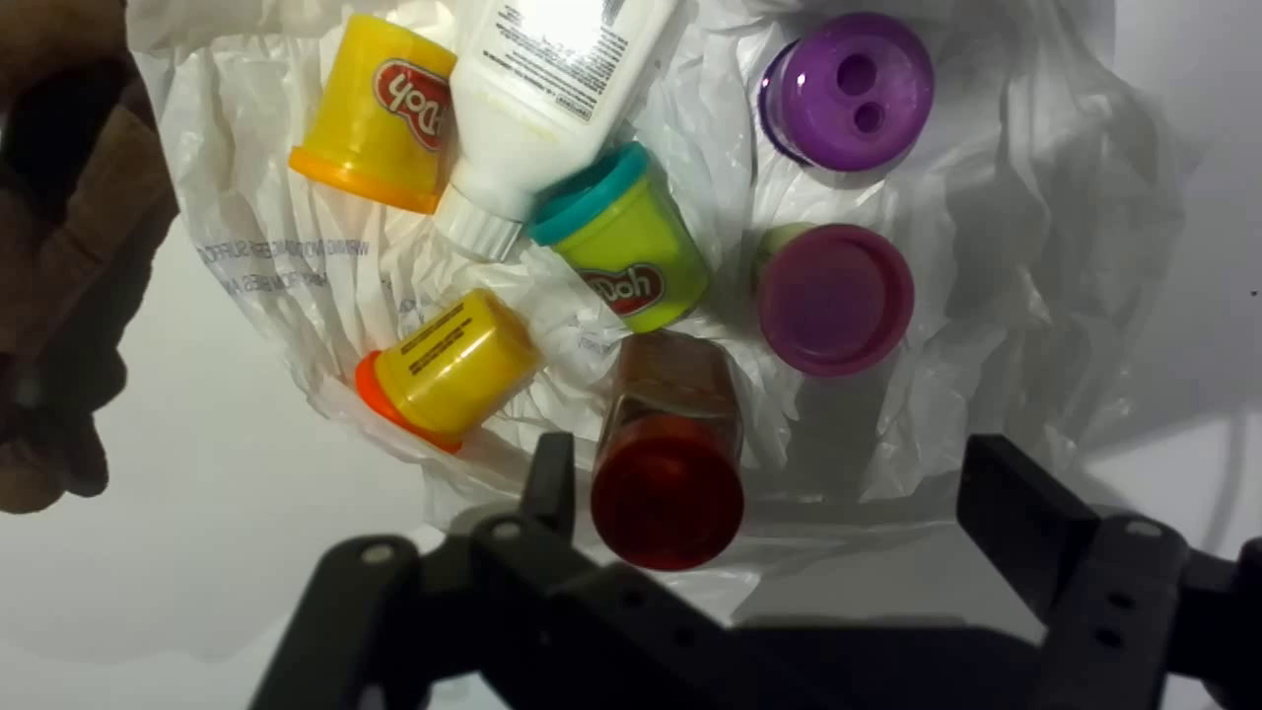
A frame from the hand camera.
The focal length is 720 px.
How long would a straight line from the red-orange-lidded yellow tub seen at (469, 360) to the green tub seen at (646, 252) be?
1. 0.039 metres 2. 0.076 metres
2
need width of the red-orange-lidded yellow tub seen at (469, 360)
1. 0.043 metres 2. 0.063 metres
1
To pick up the pink-lidded tub seen at (834, 301), how wide is it across?
1. 0.095 metres 2. 0.053 metres
2
How far are the white bottle seen at (538, 118) and the orange-lidded yellow tub seen at (380, 114) from each other?
1. 0.095 metres 2. 0.029 metres 3. 0.052 metres 4. 0.016 metres
3
how big is the red-orange-lidded yellow tub seen at (469, 360) lengthwise
1. 0.041 metres 2. 0.028 metres 3. 0.060 metres
3
Find the depth of the orange-lidded yellow tub seen at (380, 114).
1. 0.382 metres 2. 0.240 metres
2
